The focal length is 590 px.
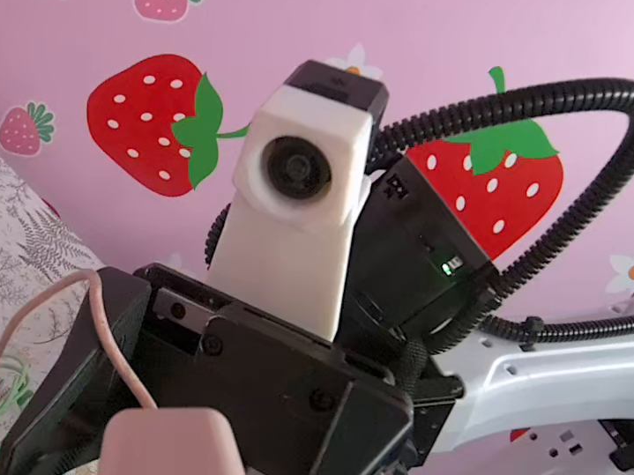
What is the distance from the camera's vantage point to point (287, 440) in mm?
205

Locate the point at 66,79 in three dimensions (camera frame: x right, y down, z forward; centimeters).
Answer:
(-33.6, -19.7, 74.0)

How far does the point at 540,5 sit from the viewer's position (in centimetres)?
69.3

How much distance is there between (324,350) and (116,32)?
639 mm

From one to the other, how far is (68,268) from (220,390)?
53.8 centimetres

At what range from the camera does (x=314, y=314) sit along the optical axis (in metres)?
0.21

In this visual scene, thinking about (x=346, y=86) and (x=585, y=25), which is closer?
(x=346, y=86)

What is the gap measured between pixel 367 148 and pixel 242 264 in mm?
57

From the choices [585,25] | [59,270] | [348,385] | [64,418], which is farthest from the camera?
[585,25]

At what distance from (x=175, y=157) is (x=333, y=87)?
1.998 ft

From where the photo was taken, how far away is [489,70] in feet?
2.34

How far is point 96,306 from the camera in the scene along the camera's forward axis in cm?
17.8

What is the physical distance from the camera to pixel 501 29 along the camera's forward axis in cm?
70.1

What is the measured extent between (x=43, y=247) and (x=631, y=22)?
66.7cm

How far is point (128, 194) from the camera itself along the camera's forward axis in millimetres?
779

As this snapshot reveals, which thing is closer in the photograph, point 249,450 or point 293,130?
point 293,130

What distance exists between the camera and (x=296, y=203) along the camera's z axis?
0.620 ft

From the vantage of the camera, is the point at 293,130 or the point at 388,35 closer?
the point at 293,130

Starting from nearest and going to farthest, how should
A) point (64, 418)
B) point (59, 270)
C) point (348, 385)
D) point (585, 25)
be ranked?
1. point (64, 418)
2. point (348, 385)
3. point (59, 270)
4. point (585, 25)

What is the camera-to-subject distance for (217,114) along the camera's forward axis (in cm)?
74.2

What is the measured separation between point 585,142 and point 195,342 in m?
0.63

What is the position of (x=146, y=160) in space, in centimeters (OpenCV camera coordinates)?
(-23.1, -9.5, 76.4)

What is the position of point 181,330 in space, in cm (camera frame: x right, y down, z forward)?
(-5.1, 3.3, 21.2)
